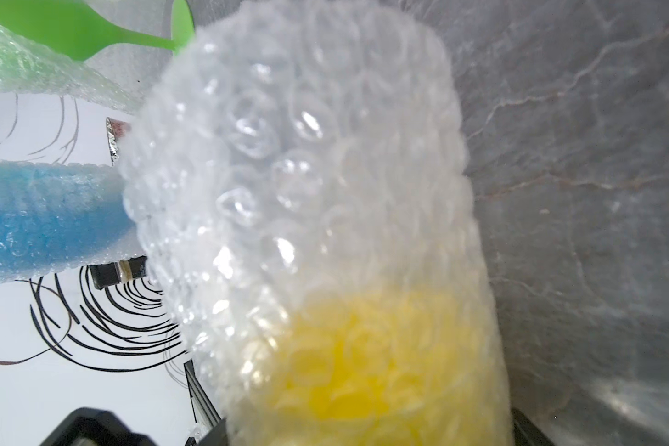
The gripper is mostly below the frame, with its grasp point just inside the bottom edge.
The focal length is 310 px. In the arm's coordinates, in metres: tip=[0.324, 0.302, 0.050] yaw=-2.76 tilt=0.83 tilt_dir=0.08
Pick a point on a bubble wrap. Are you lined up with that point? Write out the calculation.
Bubble wrap: pixel (34, 219)
Going straight down, the gripper lands at: (452, 366)
Error right in the image ≈ -0.281 m
Error up in the image ≈ 0.036 m
Image right, in the arm's axes = (cos(yaw), sin(yaw)) = (cos(-2.76), sin(-2.76)) = (-0.928, -0.372)
Image up, in the arm's axes = (-sin(yaw), cos(yaw)) = (0.372, -0.928)
Move = error right × image right + error up × image up = -0.281 × (-0.928, -0.372) + 0.036 × (0.372, -0.928) = (0.274, 0.071) m
Target = tip + move = (0.324, 0.302) + (0.274, 0.071) = (0.598, 0.373) m
Length of the move = √(0.274² + 0.071²) = 0.283 m
Lined up (within 0.02 m)? 0.283 ≥ 0.02, so no
